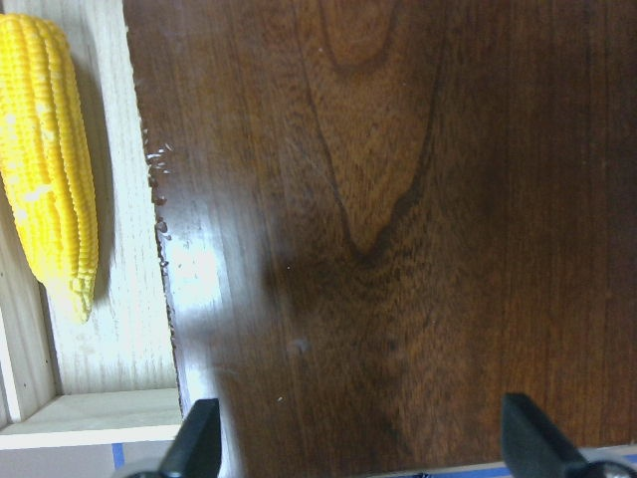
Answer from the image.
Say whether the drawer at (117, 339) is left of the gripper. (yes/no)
Yes.
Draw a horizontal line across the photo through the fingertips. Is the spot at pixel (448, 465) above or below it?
Below.
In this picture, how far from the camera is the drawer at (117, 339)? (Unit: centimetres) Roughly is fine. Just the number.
31
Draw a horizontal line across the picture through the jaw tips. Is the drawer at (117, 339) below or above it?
Above.
